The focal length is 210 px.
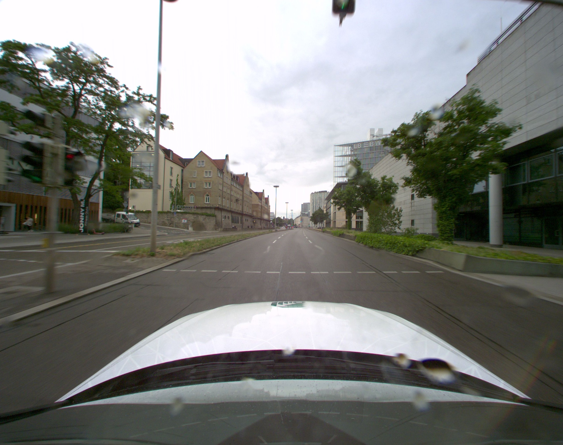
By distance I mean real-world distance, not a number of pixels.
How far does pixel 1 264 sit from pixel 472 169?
19189 mm

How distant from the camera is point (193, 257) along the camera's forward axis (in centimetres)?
932

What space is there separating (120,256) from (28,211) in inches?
1026

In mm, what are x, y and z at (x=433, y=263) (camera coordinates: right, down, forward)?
(5155, 1433, 7333)

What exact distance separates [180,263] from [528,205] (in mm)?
22105

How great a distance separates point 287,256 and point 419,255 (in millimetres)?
5481

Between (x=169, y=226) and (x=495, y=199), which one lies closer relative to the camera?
(x=495, y=199)

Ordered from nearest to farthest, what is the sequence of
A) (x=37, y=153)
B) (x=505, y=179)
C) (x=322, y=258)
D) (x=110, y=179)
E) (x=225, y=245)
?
1. (x=37, y=153)
2. (x=322, y=258)
3. (x=225, y=245)
4. (x=505, y=179)
5. (x=110, y=179)

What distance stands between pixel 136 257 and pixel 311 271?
698cm

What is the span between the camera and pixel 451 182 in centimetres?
1118

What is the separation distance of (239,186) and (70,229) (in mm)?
55282

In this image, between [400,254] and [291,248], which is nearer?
[400,254]

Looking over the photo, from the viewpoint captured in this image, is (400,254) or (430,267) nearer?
(430,267)

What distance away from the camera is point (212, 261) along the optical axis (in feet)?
27.8

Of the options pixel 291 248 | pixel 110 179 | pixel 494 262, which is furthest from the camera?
pixel 110 179

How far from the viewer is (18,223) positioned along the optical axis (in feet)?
73.0

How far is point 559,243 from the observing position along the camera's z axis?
45.5 ft

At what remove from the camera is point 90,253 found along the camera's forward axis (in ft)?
33.3

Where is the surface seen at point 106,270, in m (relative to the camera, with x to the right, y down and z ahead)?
(-5.43, 1.48, 6.41)

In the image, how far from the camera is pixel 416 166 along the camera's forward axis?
39.8 ft

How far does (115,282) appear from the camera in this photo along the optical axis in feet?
17.3

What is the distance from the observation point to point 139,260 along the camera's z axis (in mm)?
8044

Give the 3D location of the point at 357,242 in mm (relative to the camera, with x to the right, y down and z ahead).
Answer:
(5410, 1544, 15838)
